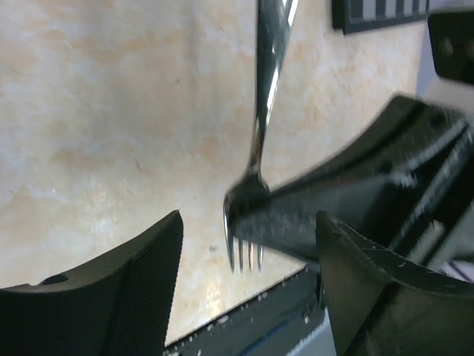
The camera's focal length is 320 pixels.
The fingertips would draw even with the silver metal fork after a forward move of 2.1 cm.
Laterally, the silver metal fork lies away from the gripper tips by 0.8 cm right.
